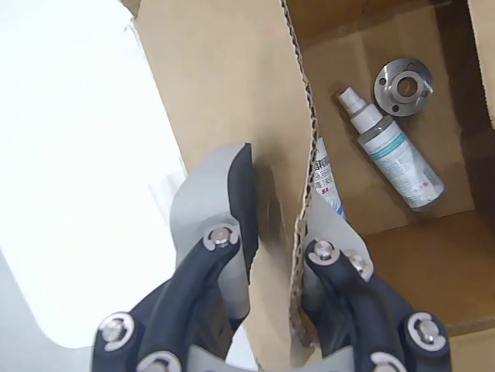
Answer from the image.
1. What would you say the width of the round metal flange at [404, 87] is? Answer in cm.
Approximately 4.9cm.
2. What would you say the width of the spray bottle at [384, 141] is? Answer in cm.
Approximately 3.3cm.
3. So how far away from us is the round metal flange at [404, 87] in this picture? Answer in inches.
Approximately 10.5in.
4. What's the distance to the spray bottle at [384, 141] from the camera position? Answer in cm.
Approximately 25.5cm.
